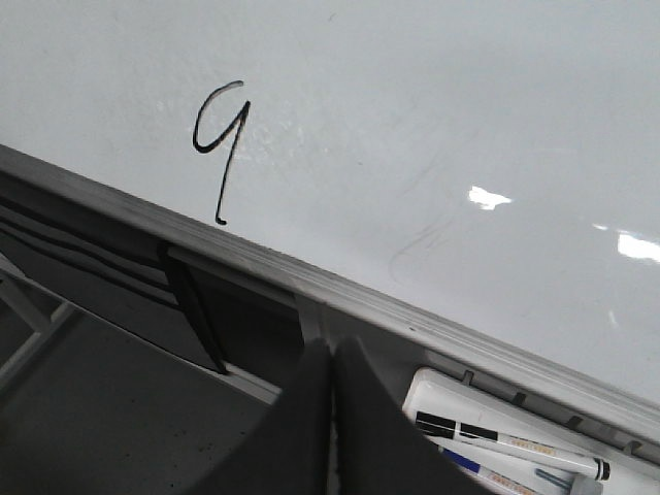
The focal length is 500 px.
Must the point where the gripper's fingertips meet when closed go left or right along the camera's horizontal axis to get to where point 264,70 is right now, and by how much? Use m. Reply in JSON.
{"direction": "left", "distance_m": 0.042}

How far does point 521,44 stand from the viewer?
9.76 inches

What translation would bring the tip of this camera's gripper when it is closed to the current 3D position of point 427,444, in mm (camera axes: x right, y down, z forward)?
(13, -2, -45)

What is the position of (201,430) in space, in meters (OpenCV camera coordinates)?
(-0.286, 0.418, 1.097)

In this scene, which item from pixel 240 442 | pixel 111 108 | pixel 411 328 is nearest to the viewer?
pixel 240 442

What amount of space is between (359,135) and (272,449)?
0.234 metres

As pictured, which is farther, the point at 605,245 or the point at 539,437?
the point at 539,437

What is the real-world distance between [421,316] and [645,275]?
0.112 metres

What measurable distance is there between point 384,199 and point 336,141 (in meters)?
0.044

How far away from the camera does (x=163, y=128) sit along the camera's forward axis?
33.8 cm

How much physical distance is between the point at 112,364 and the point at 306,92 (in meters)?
1.108

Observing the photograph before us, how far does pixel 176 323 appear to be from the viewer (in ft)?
1.972

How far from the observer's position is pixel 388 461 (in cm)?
6.8

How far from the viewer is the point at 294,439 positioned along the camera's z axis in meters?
0.074

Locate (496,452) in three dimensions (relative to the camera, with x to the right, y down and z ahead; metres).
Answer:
(0.124, 0.165, 0.390)

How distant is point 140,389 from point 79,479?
0.673 ft

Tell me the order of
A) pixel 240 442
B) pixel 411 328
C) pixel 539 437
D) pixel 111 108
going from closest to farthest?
pixel 240 442
pixel 411 328
pixel 111 108
pixel 539 437

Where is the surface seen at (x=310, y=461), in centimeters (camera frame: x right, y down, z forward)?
(-0.3, 3.0, 6.8)

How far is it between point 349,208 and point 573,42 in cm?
14.0

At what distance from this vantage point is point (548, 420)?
15.29 inches

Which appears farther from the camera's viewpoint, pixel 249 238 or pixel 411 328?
pixel 249 238

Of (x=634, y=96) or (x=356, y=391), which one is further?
(x=634, y=96)

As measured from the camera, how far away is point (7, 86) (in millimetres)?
386

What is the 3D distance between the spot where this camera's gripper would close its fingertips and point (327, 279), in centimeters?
19.0

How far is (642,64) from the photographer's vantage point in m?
0.230

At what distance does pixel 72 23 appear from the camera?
35.3cm

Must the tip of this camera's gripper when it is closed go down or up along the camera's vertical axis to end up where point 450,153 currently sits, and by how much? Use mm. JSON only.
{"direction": "up", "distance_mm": 76}
